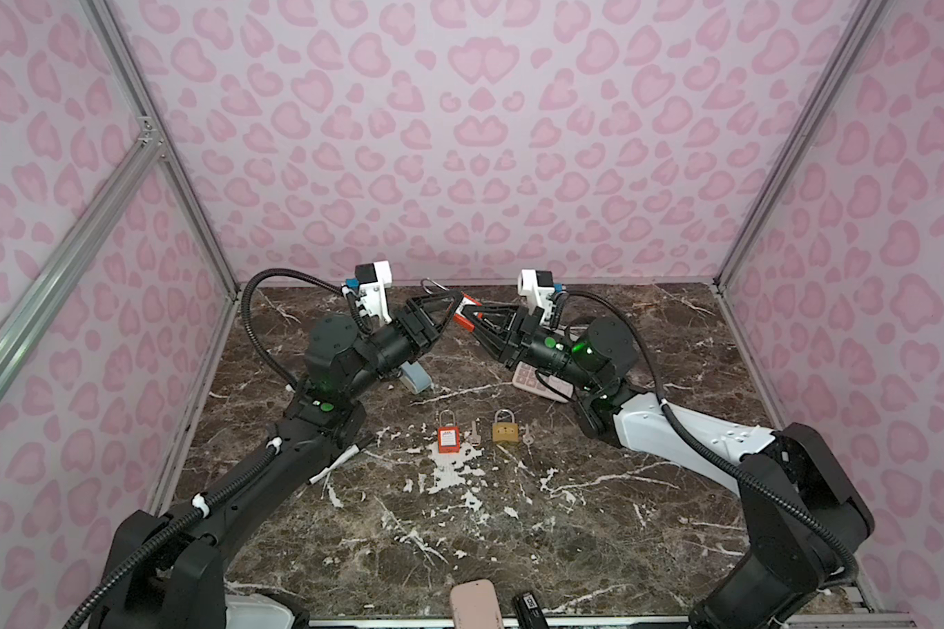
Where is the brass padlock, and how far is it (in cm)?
(509, 432), 96.7 cm
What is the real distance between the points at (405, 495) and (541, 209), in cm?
64.9
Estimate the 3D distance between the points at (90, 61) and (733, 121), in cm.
110.1
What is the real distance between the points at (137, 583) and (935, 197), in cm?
108.7
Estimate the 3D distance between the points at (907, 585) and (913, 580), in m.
0.019
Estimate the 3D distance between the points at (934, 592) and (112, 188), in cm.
137.5
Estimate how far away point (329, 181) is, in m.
1.059
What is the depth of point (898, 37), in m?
0.784
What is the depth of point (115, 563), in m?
0.428
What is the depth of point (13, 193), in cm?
67.4
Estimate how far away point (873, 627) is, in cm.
78.0
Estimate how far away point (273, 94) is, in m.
0.921
